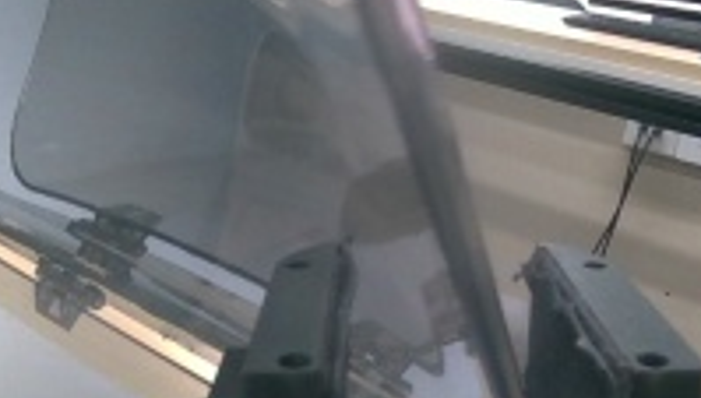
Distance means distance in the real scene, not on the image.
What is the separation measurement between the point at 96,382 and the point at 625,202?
3.858 feet

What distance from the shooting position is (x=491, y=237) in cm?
145.7

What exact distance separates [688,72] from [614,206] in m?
0.248

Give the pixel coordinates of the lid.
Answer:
[209,65]

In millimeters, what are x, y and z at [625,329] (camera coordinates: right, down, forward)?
(29, 14, 78)

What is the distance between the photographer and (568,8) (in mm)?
1743

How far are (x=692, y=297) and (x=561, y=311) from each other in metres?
1.316

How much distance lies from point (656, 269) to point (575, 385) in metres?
1.309

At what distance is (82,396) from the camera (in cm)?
25.4

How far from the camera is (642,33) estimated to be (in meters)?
1.405

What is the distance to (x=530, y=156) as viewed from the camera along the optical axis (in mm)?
1372

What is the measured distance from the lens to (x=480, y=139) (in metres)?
1.422

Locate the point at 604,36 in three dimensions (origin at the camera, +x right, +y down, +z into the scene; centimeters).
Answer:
(45.6, -28.9, 138.4)

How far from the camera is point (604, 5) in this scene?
1.608 meters

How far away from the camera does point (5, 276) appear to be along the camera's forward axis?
262 millimetres
